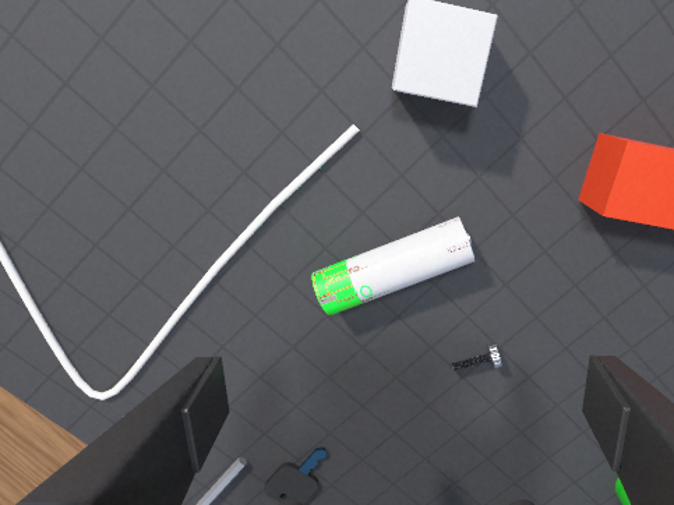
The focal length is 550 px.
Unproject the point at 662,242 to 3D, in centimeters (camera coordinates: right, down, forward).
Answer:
(15.3, -0.5, 24.1)

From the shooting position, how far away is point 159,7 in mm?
228

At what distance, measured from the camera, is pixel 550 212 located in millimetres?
241

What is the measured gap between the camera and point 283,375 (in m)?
0.276

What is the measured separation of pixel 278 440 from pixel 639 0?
0.861 ft

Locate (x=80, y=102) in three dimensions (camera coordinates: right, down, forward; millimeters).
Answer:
(-103, -60, 242)

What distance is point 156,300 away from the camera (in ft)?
0.878

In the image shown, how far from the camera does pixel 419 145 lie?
0.775ft

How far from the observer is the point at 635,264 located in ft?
0.804

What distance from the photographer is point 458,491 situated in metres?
0.293

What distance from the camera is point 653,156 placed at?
0.662ft

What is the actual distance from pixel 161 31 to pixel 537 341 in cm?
21.5
